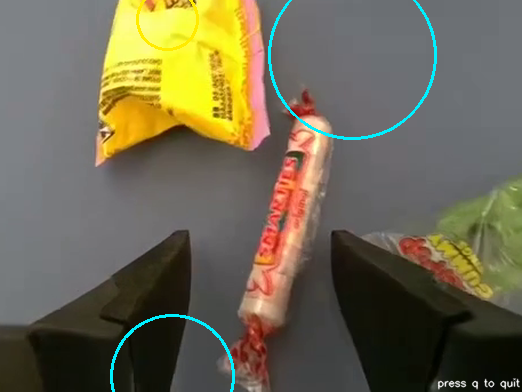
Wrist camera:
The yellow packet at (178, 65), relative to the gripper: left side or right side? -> left
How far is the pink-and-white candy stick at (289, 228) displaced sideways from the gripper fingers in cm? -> right: 0.7 centimeters
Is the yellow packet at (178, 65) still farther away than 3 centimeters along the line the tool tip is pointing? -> no
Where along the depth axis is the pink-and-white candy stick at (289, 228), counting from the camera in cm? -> 10.4 centimeters
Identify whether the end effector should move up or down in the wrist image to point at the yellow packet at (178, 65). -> up
